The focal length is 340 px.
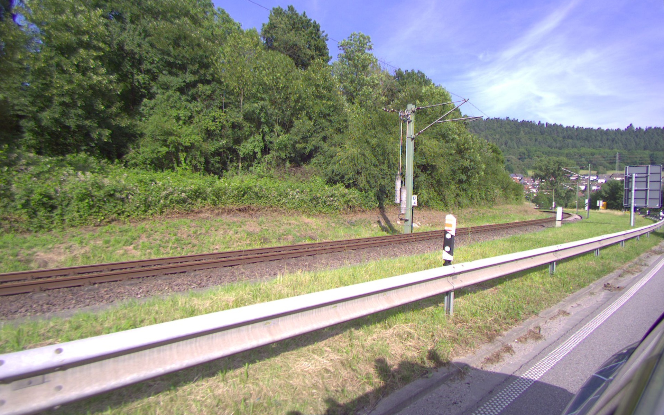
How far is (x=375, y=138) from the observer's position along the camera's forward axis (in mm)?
31477

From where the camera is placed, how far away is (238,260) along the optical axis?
8.23m

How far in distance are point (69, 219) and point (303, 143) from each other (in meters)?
19.4

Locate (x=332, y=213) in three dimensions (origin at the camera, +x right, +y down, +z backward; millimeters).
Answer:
(338, 650, -23774)

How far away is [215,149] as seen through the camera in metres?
32.3

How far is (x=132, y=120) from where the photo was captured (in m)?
28.7

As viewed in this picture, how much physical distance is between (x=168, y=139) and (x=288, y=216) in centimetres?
1381

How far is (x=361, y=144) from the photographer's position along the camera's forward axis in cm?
2923

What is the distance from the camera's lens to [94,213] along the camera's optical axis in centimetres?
1402

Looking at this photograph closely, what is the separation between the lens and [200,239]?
47.9 ft

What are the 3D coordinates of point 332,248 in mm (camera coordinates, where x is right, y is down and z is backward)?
(141, 1337, -10611)

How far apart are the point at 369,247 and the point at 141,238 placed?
348 inches

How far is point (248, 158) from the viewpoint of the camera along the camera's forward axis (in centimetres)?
3473

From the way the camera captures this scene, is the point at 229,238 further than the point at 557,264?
Yes

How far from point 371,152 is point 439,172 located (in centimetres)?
857

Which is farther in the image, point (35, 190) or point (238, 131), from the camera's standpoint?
point (238, 131)

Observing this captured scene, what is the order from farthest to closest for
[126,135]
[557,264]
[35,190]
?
[126,135], [35,190], [557,264]

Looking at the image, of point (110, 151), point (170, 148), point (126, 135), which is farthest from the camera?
point (126, 135)

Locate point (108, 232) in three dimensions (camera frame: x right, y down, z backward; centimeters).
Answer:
(-856, 109, -1342)

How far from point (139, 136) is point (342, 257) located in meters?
29.1

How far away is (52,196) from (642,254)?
68.5 feet

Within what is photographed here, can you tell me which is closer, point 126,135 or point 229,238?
point 229,238

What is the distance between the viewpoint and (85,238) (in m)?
12.6
